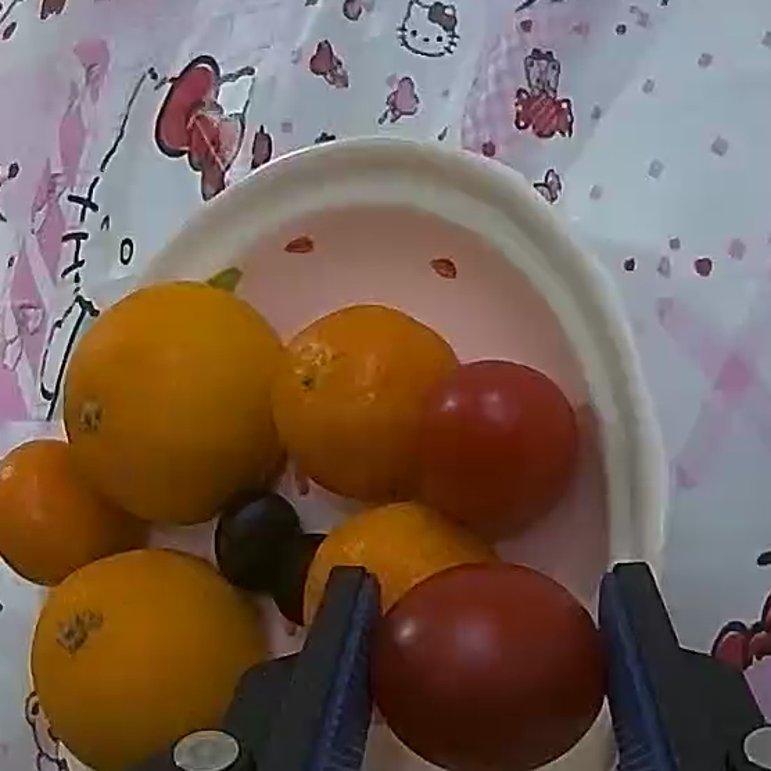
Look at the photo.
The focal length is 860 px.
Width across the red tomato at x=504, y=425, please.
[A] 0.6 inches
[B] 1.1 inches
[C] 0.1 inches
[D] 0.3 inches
B

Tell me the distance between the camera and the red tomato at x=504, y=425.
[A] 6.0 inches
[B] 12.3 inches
A

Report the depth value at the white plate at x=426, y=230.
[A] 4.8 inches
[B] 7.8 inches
B

